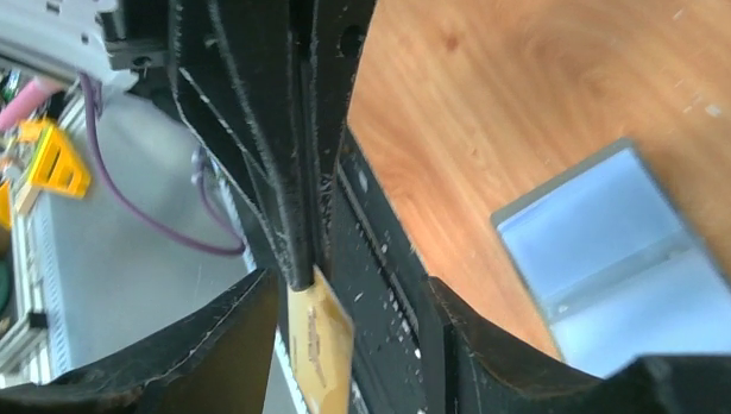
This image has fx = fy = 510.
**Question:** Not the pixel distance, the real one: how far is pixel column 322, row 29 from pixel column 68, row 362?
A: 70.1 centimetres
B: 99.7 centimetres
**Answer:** A

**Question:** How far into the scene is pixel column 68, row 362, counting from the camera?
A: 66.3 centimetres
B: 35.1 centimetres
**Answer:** A

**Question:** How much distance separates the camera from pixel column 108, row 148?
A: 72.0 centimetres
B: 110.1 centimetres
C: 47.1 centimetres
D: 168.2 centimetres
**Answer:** A

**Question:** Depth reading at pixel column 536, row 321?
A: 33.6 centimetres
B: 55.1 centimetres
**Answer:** A

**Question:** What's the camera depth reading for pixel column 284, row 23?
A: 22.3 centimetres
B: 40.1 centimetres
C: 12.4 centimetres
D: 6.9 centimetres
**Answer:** C

